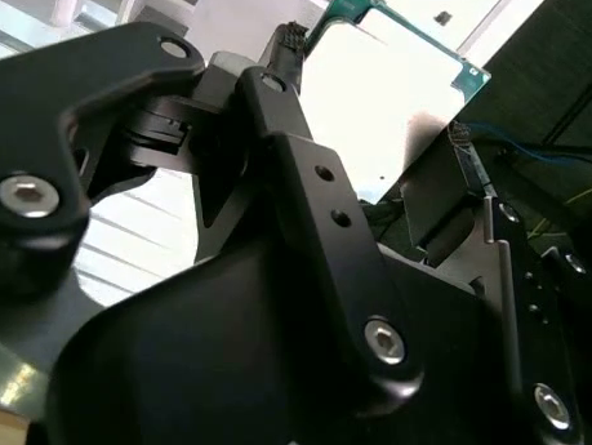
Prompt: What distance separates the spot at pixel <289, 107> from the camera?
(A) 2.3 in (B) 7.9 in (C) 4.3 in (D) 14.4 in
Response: C

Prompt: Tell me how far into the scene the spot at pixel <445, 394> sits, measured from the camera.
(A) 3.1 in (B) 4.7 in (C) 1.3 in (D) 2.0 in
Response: A

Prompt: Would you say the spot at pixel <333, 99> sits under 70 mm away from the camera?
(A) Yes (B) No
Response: B

